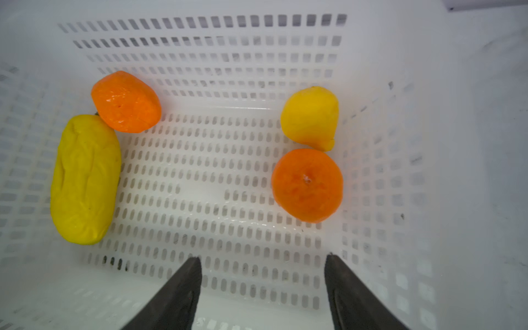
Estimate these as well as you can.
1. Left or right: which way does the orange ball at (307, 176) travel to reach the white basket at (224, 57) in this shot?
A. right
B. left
B. left
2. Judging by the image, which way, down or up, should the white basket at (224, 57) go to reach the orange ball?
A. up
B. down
B. down
